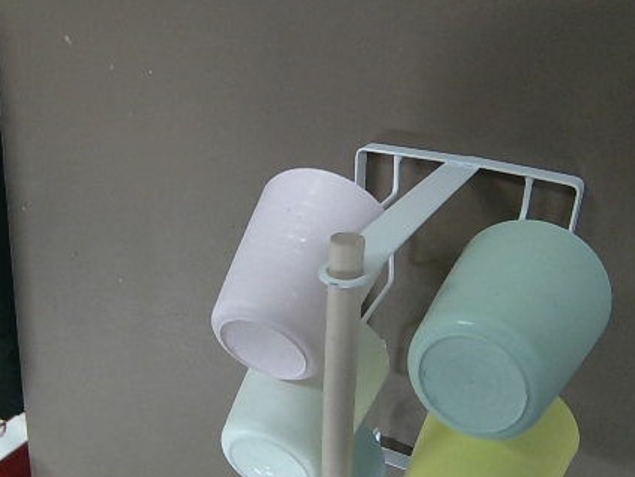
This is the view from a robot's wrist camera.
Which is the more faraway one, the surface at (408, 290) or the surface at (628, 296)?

The surface at (408, 290) is more distant.

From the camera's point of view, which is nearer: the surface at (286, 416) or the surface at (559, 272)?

Looks like the surface at (559, 272).

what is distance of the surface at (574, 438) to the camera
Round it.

34 cm, roughly.

